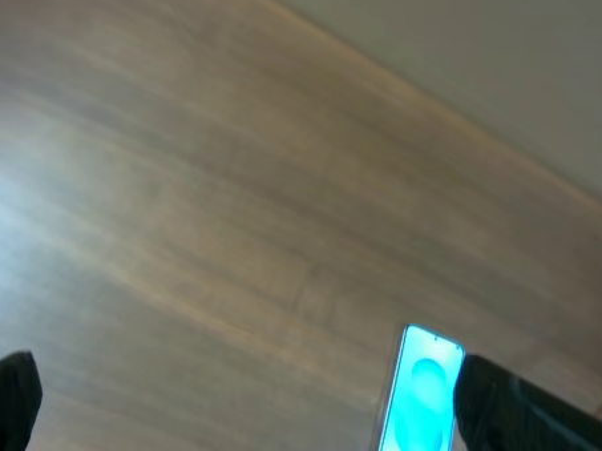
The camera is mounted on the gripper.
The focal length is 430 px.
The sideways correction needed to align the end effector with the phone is 15.2 centimetres to the right.
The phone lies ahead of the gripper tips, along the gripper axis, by 20.4 centimetres.
